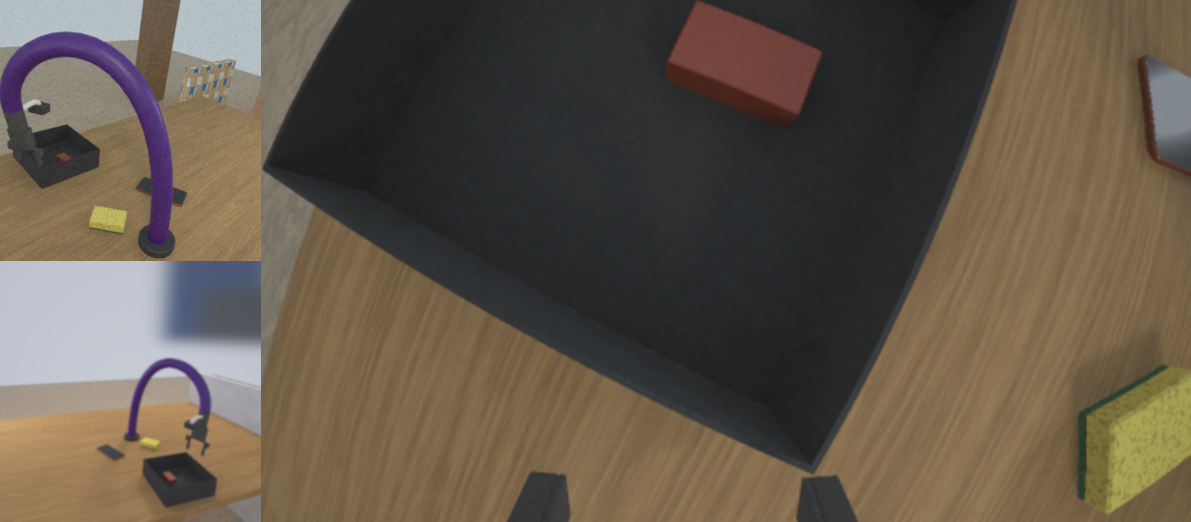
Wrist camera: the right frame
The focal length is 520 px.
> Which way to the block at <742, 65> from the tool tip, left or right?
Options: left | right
right
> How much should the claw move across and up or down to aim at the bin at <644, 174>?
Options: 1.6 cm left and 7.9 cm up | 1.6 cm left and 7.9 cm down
1.6 cm left and 7.9 cm up
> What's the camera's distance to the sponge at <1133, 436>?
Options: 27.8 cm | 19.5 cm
19.5 cm
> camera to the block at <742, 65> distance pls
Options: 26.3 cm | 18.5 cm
18.5 cm
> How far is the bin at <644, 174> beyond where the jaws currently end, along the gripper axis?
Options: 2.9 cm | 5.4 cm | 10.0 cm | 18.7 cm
10.0 cm
